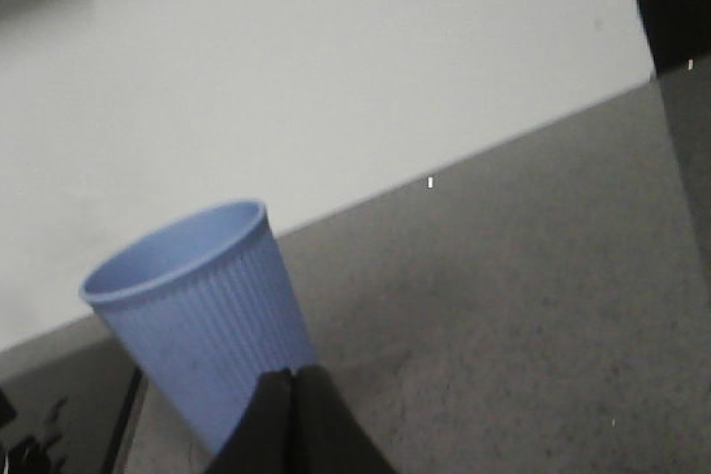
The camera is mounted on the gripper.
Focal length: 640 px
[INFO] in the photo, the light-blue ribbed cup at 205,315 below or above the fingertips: Above
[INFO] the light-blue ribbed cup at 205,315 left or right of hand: Left
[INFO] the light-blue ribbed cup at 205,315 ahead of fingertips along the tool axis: 11 cm
